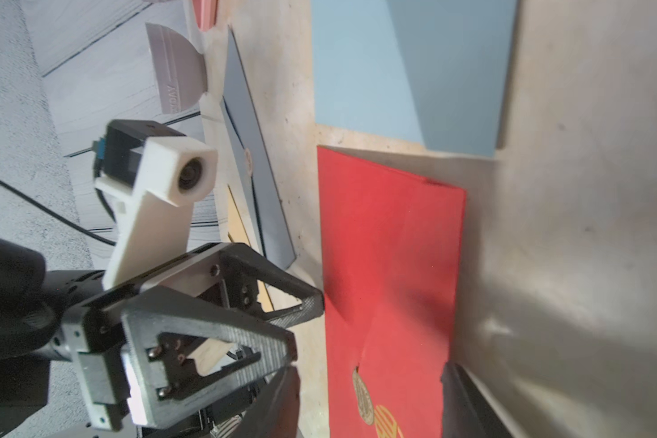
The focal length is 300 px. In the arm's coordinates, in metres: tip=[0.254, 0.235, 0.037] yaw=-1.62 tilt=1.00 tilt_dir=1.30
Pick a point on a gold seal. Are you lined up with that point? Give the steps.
Gold seal: at (364, 400)
Going straight down, the gripper lands at: (423, 346)
Gap right in the image: about -0.040 m
Gap up in the image: about -0.059 m
Image right, in the arm's axes = (cos(yaw), sin(yaw)) = (cos(-1.62), sin(-1.62)) = (-0.049, -0.999)
Image up, in the arm's axes = (-sin(yaw), cos(yaw)) = (0.999, -0.049)
Move = gap right * image right + gap up * image up = -0.040 * (-0.049, -0.999) + (-0.059) * (0.999, -0.049) = (-0.057, 0.043) m
Target = tip + move = (0.254, 0.235) + (-0.057, 0.043) = (0.197, 0.278) m
Length of the move = sqrt((-0.057)^2 + 0.043^2) = 0.071 m
Lined up (within 0.02 m)? 0.071 >= 0.02, so no
